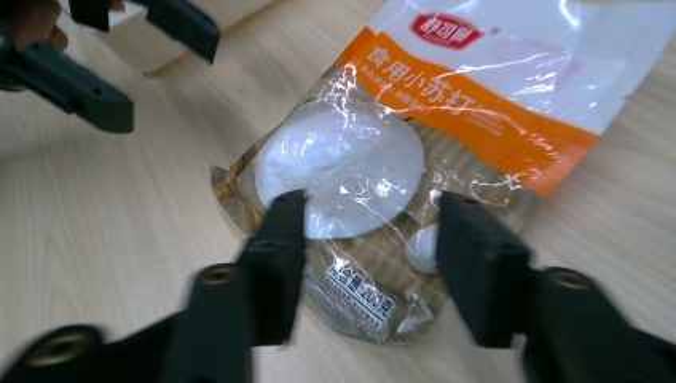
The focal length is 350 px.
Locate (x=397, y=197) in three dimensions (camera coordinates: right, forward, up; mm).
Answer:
(29, 166, -3)

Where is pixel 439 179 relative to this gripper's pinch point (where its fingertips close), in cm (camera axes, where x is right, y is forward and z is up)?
(4.0, 5.3, 1.2)

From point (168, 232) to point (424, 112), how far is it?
16.9cm

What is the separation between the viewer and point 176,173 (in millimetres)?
237

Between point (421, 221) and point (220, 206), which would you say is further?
point (220, 206)

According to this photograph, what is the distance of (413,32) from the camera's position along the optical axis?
213 millimetres

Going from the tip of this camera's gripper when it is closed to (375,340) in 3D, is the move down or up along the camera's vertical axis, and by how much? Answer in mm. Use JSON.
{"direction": "down", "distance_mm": 56}

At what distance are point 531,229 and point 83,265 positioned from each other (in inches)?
10.30

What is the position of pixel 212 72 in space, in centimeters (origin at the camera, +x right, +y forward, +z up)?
(-10.2, 28.2, 9.7)

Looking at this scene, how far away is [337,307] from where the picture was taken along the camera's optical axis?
0.155 m

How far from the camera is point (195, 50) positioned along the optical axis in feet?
0.646

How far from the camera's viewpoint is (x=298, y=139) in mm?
192

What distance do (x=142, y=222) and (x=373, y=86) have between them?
0.556ft

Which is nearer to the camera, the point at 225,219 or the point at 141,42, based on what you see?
the point at 225,219

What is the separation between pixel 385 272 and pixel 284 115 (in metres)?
0.134

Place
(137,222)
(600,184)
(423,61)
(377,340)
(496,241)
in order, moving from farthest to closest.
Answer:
(137,222), (423,61), (600,184), (377,340), (496,241)

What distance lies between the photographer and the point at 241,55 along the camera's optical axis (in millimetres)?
283

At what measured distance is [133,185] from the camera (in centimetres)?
24.2

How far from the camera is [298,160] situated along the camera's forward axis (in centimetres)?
18.6

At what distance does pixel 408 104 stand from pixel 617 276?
12.3 cm

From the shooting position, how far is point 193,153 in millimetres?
242

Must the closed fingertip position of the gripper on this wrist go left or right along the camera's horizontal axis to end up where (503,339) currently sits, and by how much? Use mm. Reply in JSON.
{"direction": "right", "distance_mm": 28}

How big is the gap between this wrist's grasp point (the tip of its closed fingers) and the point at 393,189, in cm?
5.8

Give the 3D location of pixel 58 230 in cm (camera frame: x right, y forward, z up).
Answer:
(-19.4, 23.9, -2.7)

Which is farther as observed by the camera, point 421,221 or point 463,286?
point 421,221

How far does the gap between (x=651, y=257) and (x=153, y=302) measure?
0.244m

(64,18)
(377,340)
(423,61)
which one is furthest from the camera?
(64,18)
